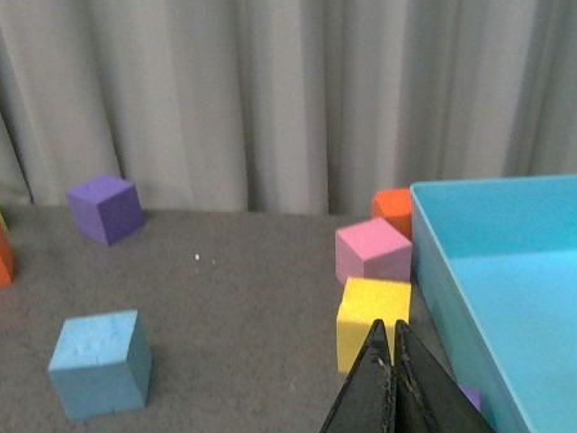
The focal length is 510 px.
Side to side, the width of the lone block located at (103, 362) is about 8.1 cm.
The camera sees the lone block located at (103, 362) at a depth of 38.6 cm.
